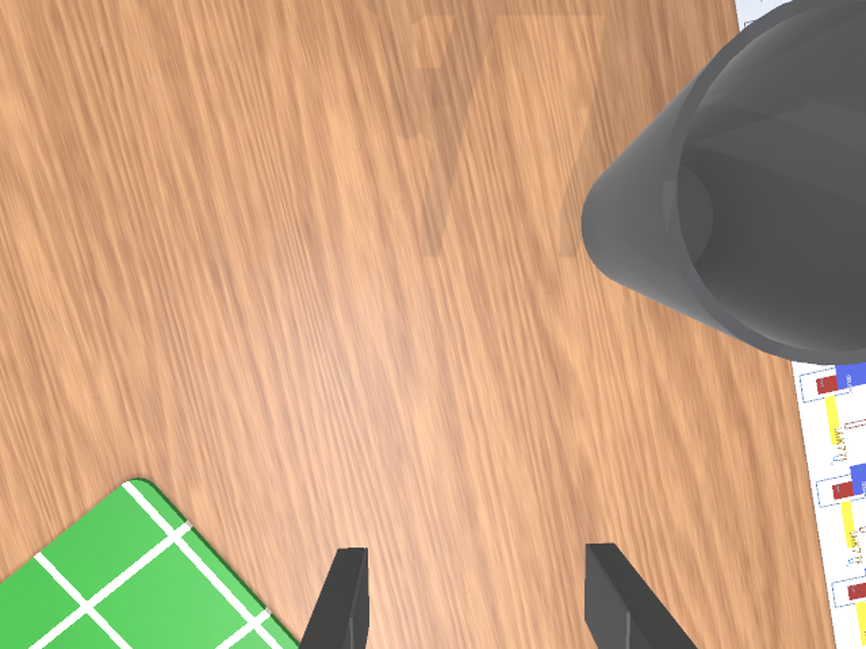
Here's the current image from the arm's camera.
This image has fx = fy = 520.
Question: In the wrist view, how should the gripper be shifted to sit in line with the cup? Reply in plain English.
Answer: For a straight-on approach to the cup, shift the end effector 0.103 metres to the right and 0.094 metres up.

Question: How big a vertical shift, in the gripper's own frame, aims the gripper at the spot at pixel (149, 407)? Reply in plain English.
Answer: In the gripper's frame, the spot at pixel (149, 407) sits relative to its pointing line, up or down, at 0.010 metres up.

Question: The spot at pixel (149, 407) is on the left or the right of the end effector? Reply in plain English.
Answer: Horizontally, the spot at pixel (149, 407) is offset from the gripper to the left.

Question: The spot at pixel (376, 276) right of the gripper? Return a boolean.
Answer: false

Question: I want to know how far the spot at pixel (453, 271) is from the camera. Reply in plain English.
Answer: Seen from the camera, the spot at pixel (453, 271) lies at a depth of 0.210 metres.

